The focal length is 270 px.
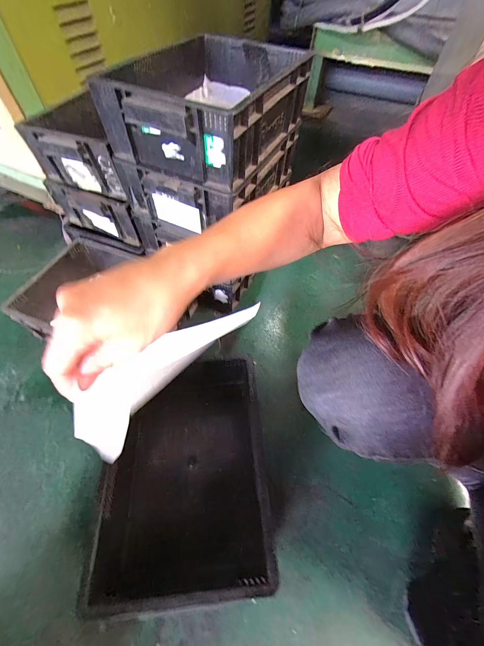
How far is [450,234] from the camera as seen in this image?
0.182m

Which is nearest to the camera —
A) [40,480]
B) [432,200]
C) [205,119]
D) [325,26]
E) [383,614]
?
[432,200]

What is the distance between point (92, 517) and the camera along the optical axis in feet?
1.581

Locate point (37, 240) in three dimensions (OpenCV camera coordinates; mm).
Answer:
(-638, -256, 838)

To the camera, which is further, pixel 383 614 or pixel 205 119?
pixel 383 614

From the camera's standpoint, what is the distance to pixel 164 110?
36.5cm

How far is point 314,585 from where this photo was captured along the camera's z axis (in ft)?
1.378

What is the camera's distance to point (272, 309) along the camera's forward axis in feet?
2.300

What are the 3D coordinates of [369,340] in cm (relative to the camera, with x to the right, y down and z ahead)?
(10.2, 1.4, 21.5)

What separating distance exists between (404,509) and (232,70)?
3.113 ft

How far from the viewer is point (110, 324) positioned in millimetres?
171

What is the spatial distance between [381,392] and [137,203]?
55.1cm

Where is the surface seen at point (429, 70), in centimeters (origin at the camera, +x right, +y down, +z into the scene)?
(91.2, -122.7, 131.2)

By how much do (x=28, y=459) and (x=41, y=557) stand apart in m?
0.164

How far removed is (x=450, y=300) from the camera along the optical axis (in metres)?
0.192

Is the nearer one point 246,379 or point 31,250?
point 246,379

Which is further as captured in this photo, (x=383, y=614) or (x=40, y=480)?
(x=40, y=480)

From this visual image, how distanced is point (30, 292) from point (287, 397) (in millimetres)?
619

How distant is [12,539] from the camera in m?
0.447

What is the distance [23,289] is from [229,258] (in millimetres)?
601

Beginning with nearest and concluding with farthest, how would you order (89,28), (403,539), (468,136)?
(468,136) < (403,539) < (89,28)

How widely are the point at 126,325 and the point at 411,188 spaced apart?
239 mm

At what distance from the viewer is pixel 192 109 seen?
1.146 ft
